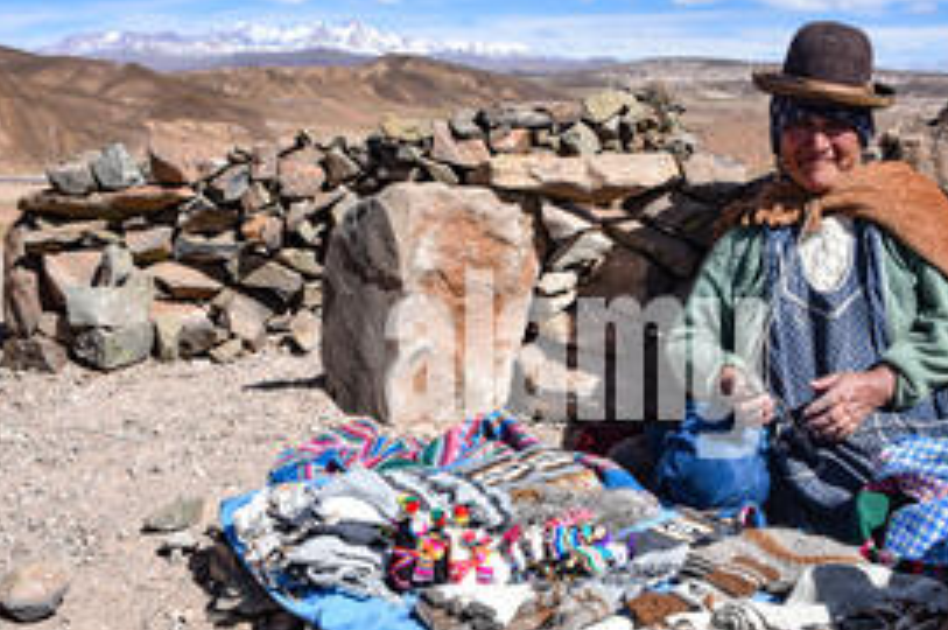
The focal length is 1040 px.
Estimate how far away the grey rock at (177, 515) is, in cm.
415.2
